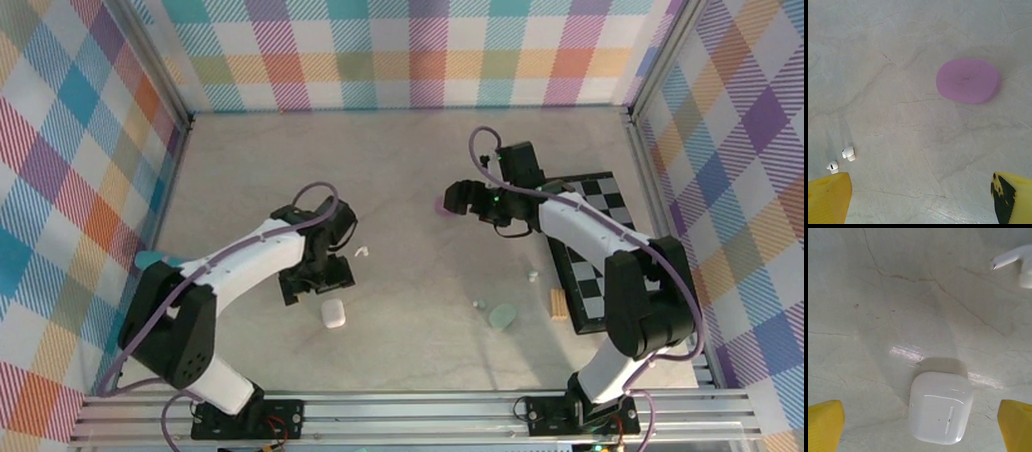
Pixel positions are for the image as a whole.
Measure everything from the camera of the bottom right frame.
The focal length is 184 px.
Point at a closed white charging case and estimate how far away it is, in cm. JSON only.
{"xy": [941, 407], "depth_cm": 12.6}
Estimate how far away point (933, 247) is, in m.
0.107
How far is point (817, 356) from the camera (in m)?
0.140
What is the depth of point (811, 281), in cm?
11.9
